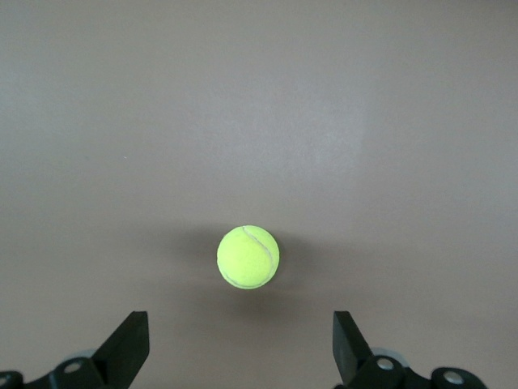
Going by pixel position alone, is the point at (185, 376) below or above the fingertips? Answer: Below.
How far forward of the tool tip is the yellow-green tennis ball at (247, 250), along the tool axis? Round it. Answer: 16 cm.
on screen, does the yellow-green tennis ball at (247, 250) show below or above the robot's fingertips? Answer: Above.
